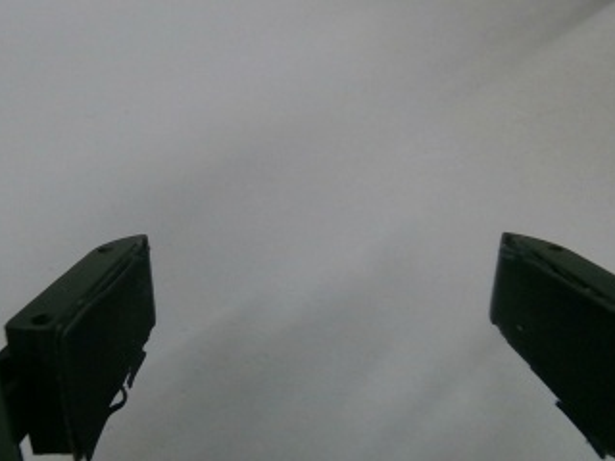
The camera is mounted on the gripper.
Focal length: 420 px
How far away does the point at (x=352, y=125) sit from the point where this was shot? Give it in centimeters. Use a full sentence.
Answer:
The depth of the point at (x=352, y=125) is 18.2 cm.
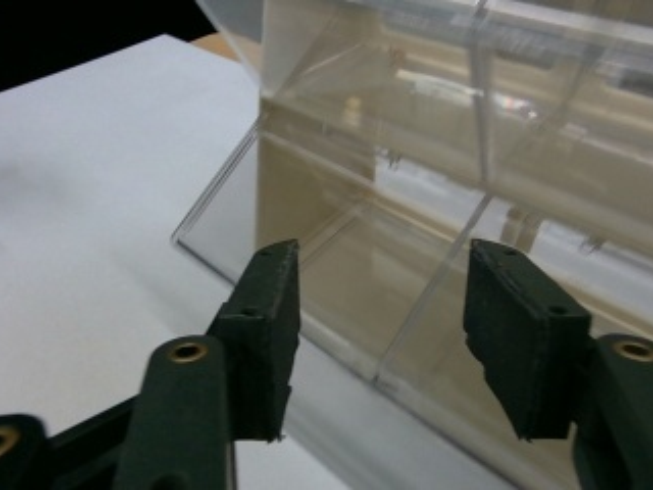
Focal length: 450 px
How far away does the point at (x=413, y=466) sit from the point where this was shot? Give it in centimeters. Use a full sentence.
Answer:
The depth of the point at (x=413, y=466) is 22.4 cm.
